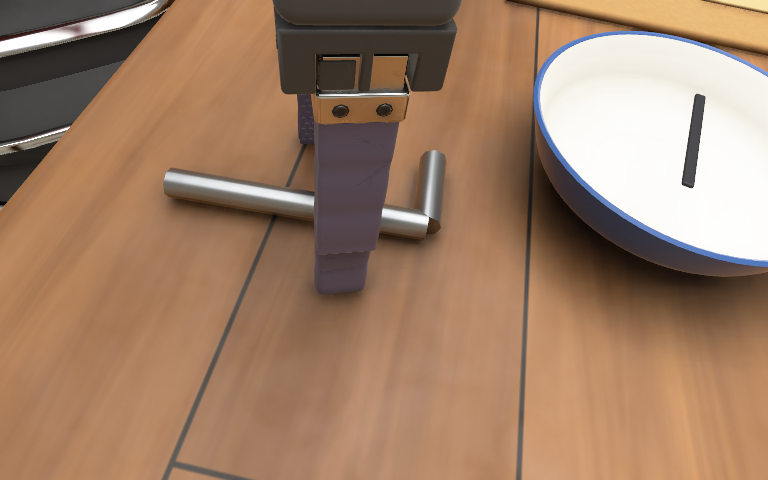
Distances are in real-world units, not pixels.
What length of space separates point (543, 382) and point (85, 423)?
0.655 feet

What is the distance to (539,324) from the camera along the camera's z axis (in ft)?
0.848

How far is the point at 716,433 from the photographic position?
23.6 cm

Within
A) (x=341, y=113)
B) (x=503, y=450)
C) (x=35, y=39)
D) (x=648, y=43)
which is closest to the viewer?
(x=341, y=113)

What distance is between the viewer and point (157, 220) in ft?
0.887

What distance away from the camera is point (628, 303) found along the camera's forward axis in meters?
0.271

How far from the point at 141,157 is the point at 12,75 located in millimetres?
357

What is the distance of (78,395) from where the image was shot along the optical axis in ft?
0.709

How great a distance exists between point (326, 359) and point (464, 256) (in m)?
0.094

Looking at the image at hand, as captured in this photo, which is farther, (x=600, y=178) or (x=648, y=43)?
(x=648, y=43)

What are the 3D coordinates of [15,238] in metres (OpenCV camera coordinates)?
(-0.184, -0.001, 0.256)

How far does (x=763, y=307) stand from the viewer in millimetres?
279

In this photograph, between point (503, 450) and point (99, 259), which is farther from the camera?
point (99, 259)

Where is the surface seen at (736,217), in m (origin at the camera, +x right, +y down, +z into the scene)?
(0.206, -0.013, 0.300)

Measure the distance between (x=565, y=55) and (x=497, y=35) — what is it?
0.103 meters

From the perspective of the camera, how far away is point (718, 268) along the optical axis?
9.51 inches

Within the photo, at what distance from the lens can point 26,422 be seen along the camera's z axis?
208mm

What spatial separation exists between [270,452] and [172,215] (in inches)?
5.33

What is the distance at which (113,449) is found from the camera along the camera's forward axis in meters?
0.206

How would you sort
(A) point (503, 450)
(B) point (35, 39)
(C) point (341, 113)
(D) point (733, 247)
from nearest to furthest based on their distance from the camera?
1. (C) point (341, 113)
2. (A) point (503, 450)
3. (D) point (733, 247)
4. (B) point (35, 39)

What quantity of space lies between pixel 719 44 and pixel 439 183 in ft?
1.022

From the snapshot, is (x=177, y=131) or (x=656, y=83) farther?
(x=656, y=83)

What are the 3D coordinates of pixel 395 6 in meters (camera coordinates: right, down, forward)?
(0.003, -0.057, 0.124)
